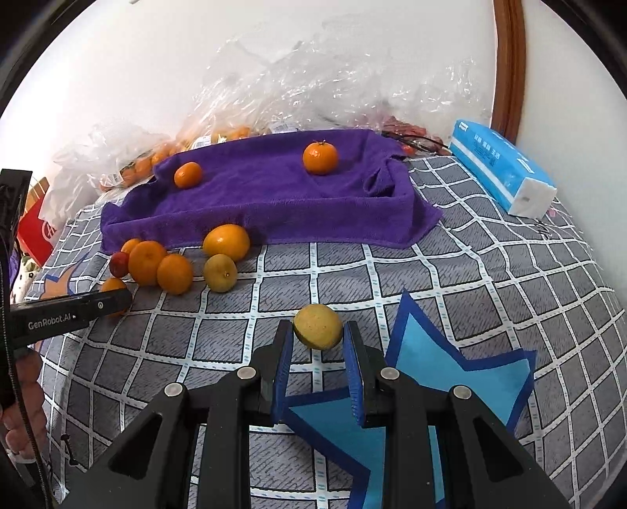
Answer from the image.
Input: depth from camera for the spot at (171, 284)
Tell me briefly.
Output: In camera coordinates, the spot at (171, 284) has a depth of 162mm.
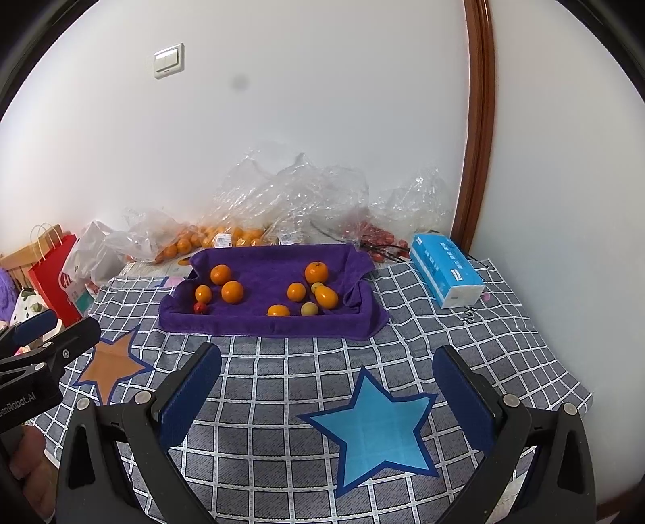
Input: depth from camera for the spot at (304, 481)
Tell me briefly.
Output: In camera coordinates, the spot at (304, 481) has a depth of 196mm.
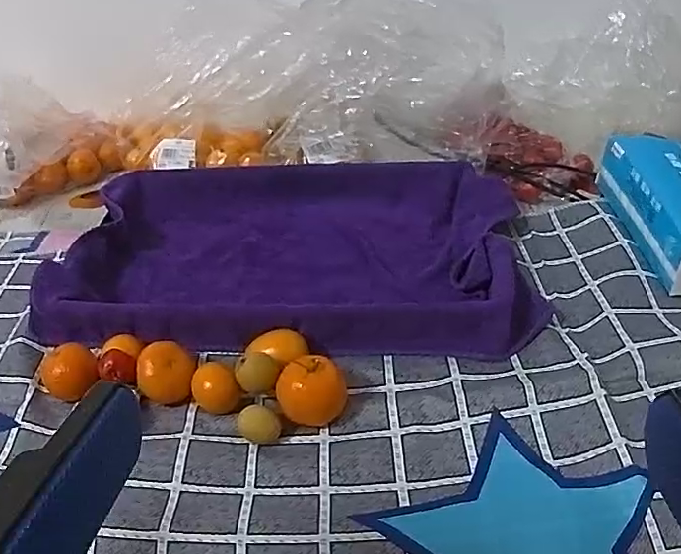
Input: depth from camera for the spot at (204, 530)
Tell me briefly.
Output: In camera coordinates, the spot at (204, 530) has a depth of 299mm.
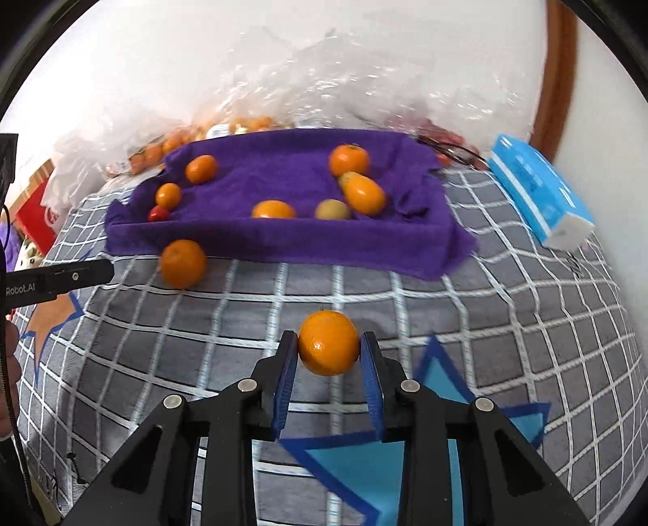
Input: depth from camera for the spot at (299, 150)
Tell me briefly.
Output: In camera coordinates, the spot at (299, 150) has a depth of 307mm.
